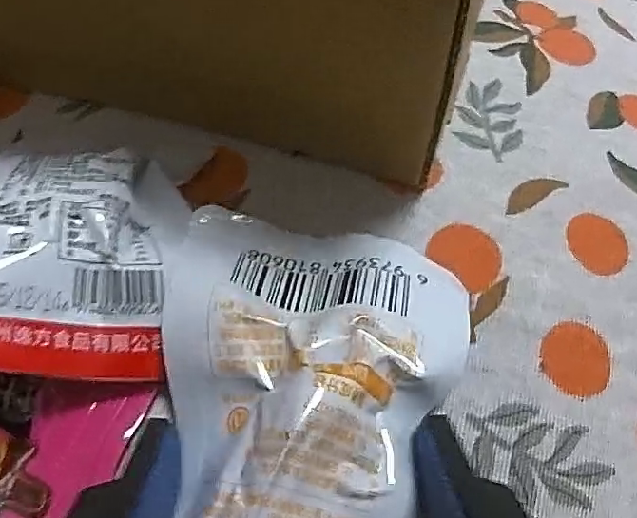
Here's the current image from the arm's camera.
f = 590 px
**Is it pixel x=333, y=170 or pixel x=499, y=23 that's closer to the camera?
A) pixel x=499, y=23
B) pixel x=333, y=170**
B

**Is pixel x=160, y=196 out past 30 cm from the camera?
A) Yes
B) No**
B

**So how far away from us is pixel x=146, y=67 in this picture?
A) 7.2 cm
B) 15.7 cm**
B

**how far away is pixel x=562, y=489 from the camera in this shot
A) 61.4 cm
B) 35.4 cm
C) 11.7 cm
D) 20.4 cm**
C

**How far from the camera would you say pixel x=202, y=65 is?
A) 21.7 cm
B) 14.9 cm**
B

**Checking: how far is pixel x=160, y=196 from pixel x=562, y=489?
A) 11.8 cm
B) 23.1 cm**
A

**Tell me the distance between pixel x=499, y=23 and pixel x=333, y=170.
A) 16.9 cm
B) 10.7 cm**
B

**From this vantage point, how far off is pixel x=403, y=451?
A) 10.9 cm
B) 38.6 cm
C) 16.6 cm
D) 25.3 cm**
A

